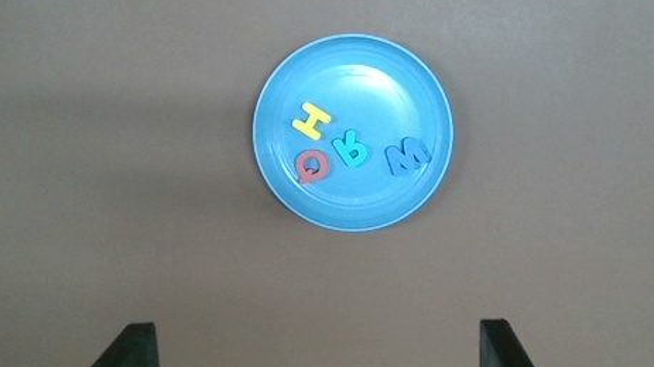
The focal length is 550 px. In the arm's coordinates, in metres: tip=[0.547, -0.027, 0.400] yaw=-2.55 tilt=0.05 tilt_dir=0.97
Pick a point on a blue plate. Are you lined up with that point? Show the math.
Blue plate: at (351, 120)
Spot straight below the gripper: (359, 135)
Gap right in the picture ≈ -0.008 m
Gap up in the picture ≈ 0.015 m
Picture right, in the arm's axes = (cos(yaw), sin(yaw)) = (cos(-2.55), sin(-2.55)) = (-0.830, -0.558)
Picture up, in the arm's axes = (-sin(yaw), cos(yaw)) = (0.558, -0.830)
Move = gap right × picture right + gap up × picture up = -0.008 × (-0.830, -0.558) + 0.015 × (0.558, -0.830) = (0.015, -0.008) m
Target = tip + move = (0.547, -0.027) + (0.015, -0.008) = (0.562, -0.035) m
Length of the move = √(0.015² + (-0.008)²) = 0.017 m
Lined up (within 0.02 m)? 0.017 < 0.02, so yes
